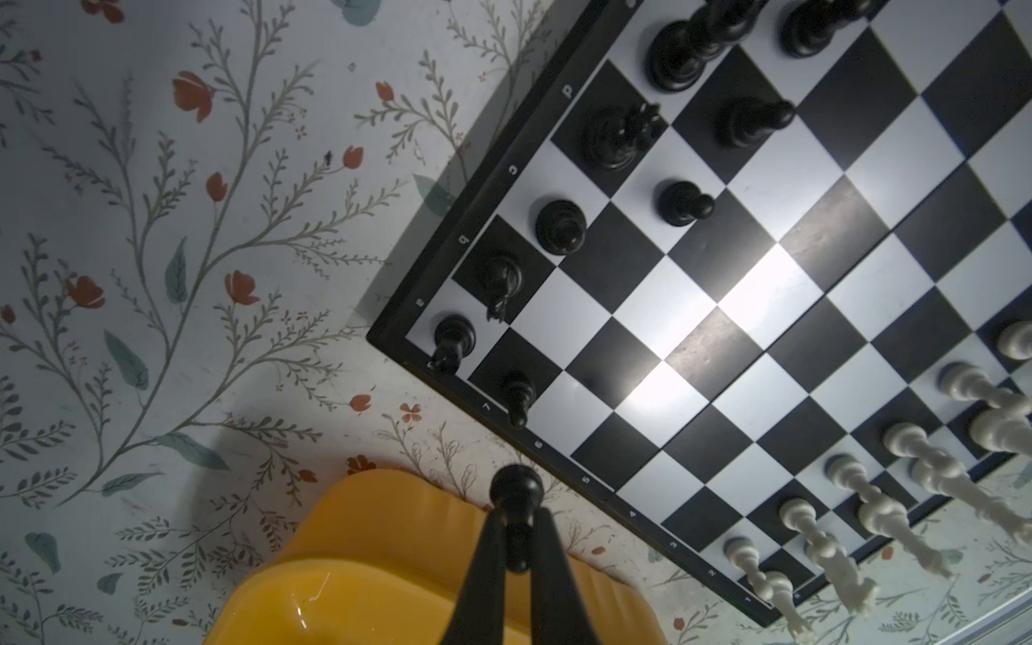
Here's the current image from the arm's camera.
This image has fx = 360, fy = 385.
Q1. Give me the depth of the square black-and-silver chequered chessboard at x=725, y=350. Give it in metres. Answer in a sentence.
A1. The camera sees the square black-and-silver chequered chessboard at x=725, y=350 at a depth of 0.162 metres.

Q2. Length of the black pawn at x=754, y=117 (longest side) (metres)? Answer in a sentence.
A2. Taking its longest dimension, the black pawn at x=754, y=117 measures about 0.022 metres.

Q3. Depth reading at the black pawn at x=754, y=117 (metres)? Answer in a sentence.
A3. From where the picture was taken, the black pawn at x=754, y=117 is about 0.122 metres away.

Q4. Find the real distance, not the image one, between the black pawn at x=754, y=117 and the square black-and-silver chequered chessboard at x=725, y=350. Give it in metres. Answer in a sentence.
A4. The Euclidean distance from the black pawn at x=754, y=117 to the square black-and-silver chequered chessboard at x=725, y=350 measures 0.087 metres.

